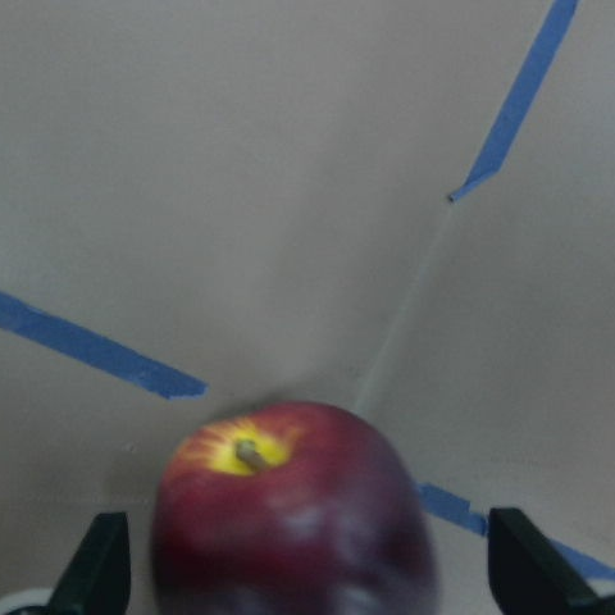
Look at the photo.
What's the move from fingertips to the apple, per gripper axis?
Should be 0.3 centimetres left, 0.3 centimetres down and 0.5 centimetres forward.
